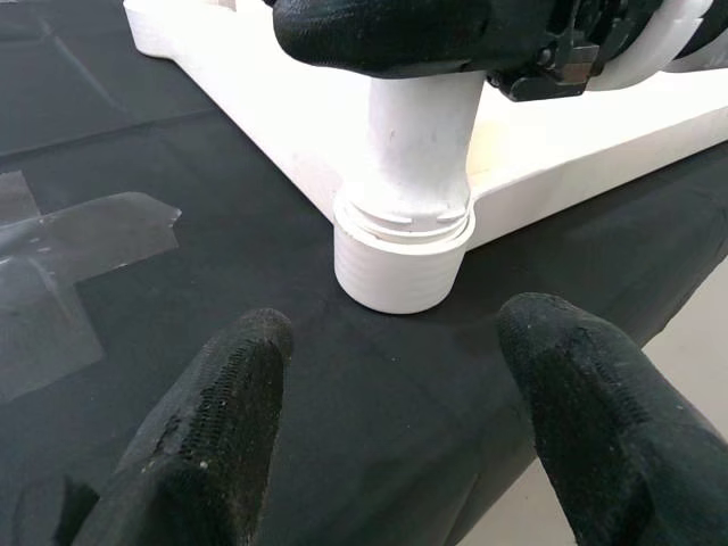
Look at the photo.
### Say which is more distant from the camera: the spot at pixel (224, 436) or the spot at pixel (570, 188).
The spot at pixel (570, 188).

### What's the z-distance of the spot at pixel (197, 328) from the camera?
About 188 mm.

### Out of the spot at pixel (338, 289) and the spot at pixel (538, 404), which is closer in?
The spot at pixel (538, 404).

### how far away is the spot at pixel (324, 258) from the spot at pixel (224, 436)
About 164 mm.

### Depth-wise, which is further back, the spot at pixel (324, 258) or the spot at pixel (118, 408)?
The spot at pixel (324, 258).

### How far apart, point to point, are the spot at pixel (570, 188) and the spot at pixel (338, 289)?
About 137 mm.

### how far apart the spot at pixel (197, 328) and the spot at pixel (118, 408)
About 42 mm.

